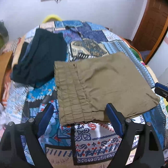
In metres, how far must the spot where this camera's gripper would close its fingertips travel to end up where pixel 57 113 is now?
0.07

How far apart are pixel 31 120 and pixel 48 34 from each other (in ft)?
1.48

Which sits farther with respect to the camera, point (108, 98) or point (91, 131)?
point (108, 98)

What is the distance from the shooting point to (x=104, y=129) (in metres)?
0.12

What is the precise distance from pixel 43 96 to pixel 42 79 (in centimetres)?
8.7

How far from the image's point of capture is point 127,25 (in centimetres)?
140.4

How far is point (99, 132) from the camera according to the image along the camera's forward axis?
0.402 feet

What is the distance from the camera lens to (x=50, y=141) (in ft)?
0.39

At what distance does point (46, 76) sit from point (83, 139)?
0.824 feet

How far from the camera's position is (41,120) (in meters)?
0.07

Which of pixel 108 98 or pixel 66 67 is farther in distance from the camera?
pixel 66 67

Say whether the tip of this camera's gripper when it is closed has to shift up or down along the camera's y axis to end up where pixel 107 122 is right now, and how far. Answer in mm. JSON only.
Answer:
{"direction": "down", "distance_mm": 38}

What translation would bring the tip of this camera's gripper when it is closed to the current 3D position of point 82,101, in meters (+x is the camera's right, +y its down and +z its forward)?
(0.004, 0.000, 0.015)

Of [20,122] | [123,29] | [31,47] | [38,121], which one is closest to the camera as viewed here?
[38,121]

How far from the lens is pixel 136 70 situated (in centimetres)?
32.5

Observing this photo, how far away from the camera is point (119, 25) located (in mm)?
1371

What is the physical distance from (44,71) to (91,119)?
25.8 centimetres

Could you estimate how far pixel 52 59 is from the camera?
0.31 metres

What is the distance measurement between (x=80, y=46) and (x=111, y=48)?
0.781 feet

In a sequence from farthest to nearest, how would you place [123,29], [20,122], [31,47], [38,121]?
[123,29] > [31,47] > [20,122] > [38,121]

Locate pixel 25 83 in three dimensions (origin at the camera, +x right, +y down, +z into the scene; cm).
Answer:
(-23.4, -0.1, 25.7)

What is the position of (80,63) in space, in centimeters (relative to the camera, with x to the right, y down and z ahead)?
(-0.9, -5.9, 22.0)

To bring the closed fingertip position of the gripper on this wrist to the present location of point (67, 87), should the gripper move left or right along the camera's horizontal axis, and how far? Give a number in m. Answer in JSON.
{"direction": "left", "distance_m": 0.027}

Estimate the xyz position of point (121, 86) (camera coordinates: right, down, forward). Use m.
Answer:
(0.096, 0.006, 0.189)

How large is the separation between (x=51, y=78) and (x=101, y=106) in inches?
9.13

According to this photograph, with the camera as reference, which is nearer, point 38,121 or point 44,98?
point 38,121

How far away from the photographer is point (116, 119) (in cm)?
7.8
